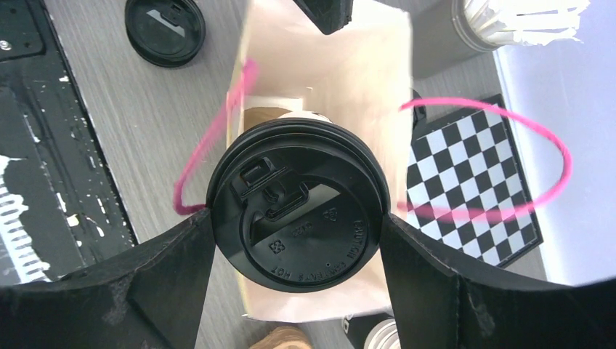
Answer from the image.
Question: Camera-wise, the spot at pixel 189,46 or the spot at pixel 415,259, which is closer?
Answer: The spot at pixel 415,259.

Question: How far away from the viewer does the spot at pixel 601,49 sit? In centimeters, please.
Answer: 48.7 centimeters.

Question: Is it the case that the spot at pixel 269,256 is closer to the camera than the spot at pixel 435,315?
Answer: No.

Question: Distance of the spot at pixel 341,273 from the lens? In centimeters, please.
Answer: 15.3 centimeters.

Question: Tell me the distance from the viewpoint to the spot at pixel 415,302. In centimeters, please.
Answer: 10.0 centimeters.

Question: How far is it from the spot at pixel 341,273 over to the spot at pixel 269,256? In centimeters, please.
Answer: 3.6 centimeters.

